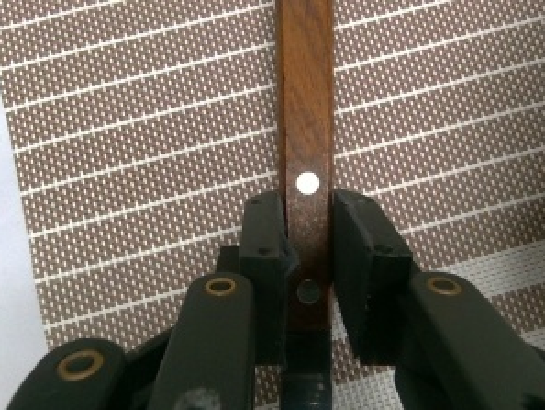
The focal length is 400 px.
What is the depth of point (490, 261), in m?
0.110
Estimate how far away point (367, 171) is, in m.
0.114
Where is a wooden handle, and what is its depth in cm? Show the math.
Position in the image: (305, 22)
Edges: (279, 165), (331, 165)
Span in pixels = 331 - 279 = 52 px
True span ~ 1.2 cm
Distance from the camera = focal length * true span / span in pixels = 400 * 1.2 / 52 = 9.2 cm
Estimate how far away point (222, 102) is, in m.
0.117
